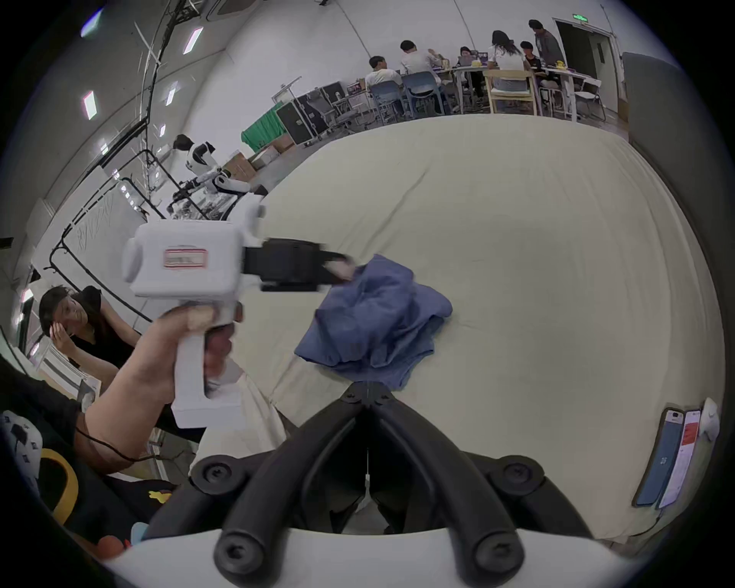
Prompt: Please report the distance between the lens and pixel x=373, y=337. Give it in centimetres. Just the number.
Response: 30.2

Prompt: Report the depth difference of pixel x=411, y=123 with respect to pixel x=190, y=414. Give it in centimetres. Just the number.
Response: 87.1

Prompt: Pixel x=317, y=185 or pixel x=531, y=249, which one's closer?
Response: pixel x=531, y=249

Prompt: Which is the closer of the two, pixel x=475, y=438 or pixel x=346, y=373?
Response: pixel x=475, y=438

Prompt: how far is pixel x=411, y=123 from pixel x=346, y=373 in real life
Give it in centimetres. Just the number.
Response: 136.9

